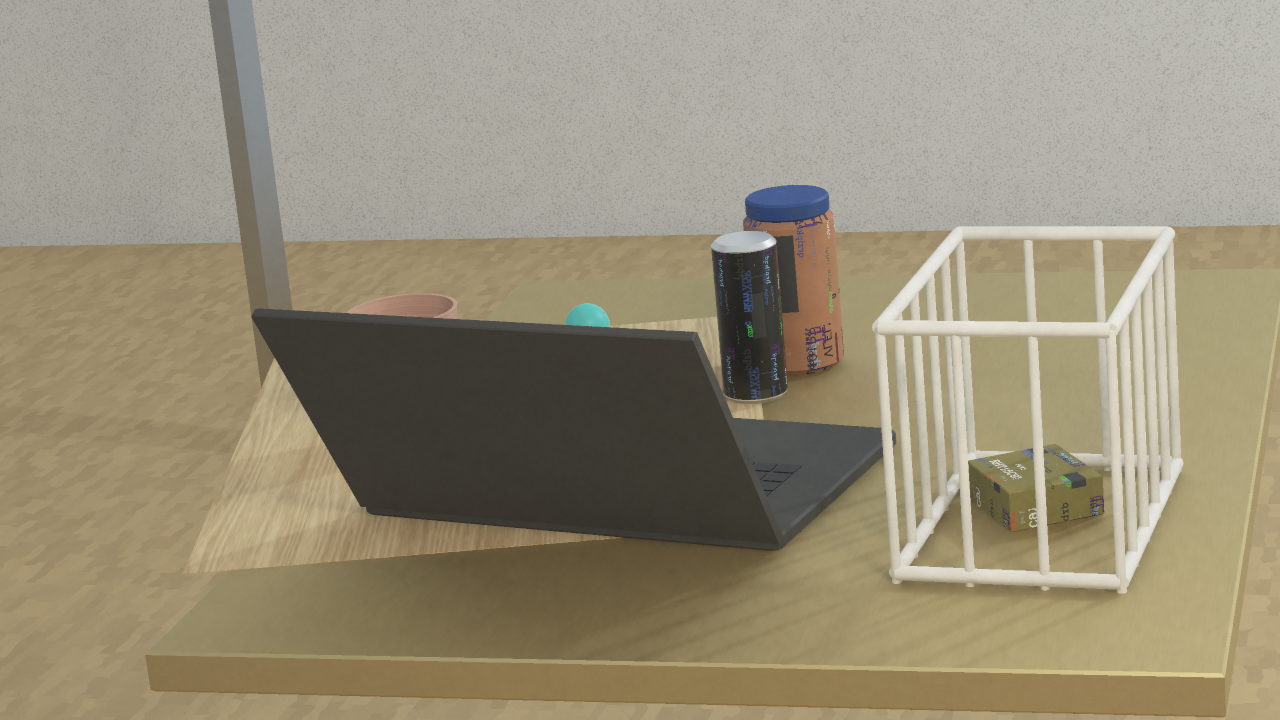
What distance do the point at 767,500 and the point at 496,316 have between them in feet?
2.33

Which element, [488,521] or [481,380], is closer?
[481,380]

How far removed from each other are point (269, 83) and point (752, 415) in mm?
3580

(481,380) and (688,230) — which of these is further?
(688,230)

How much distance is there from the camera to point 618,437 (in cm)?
196.8

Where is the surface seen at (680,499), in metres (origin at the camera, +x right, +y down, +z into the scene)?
(0.028, 0.098, 2.000)

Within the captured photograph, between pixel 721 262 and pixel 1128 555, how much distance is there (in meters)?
0.51

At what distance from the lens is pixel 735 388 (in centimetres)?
232.2

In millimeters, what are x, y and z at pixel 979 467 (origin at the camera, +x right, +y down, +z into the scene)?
(244, 77, 2047)

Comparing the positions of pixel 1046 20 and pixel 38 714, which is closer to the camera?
pixel 38 714

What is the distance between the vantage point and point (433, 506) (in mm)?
2118

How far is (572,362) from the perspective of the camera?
6.297ft

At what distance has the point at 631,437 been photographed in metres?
1.96

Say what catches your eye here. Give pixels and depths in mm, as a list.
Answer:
- laptop (556,429): 1986 mm
- can (749,317): 2298 mm

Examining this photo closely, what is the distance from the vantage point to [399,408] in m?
2.03

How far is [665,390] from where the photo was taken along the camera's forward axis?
190.8cm

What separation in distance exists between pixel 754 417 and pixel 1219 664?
2.010ft

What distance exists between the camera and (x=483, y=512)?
2100 millimetres
